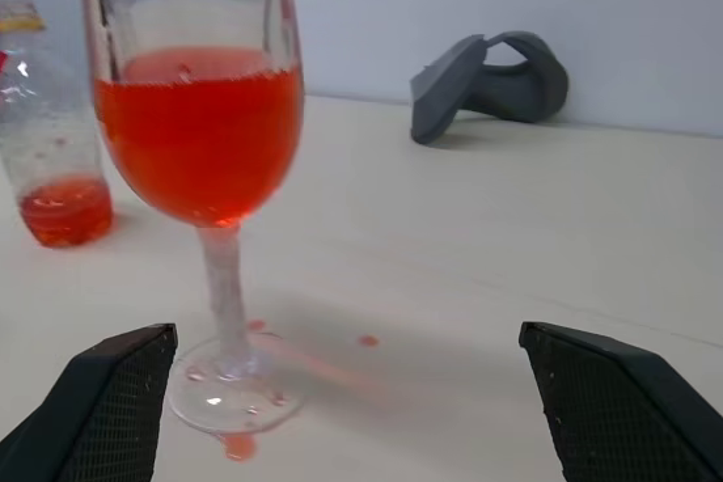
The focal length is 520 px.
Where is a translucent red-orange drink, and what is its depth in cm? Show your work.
Pixel: (197, 159)
Edge pixels: (106, 136), (297, 136)
Apparent span = 297 − 106 = 191 px
True span ≈ 6.2 cm
Distance = focal length × true span / apparent span = 520 × 6.2 / 191 = 16.9 cm
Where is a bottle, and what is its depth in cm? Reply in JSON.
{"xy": [39, 114], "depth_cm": 33.5}
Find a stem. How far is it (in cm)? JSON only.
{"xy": [220, 241], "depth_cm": 19.5}
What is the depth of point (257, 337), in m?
0.28
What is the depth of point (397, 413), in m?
0.23
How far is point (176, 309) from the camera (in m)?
0.31
